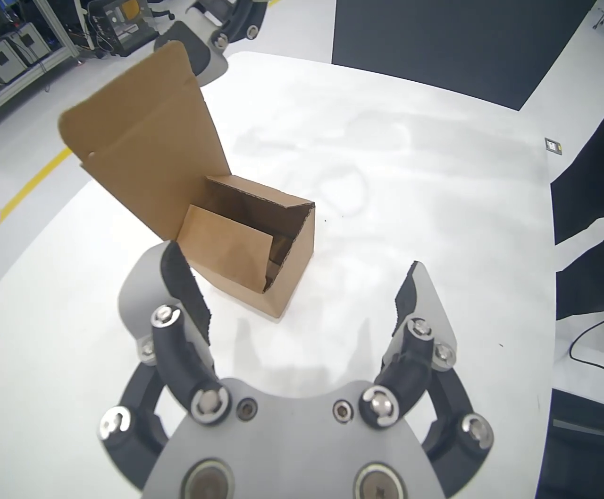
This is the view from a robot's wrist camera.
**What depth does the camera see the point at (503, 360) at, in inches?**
7.3 in

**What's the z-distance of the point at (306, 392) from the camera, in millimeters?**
187 mm

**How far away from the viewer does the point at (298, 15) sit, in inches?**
86.6 in

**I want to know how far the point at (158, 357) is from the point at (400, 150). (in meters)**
0.350 m

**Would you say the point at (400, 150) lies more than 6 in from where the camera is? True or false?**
True

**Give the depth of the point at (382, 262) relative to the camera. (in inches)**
9.3 in

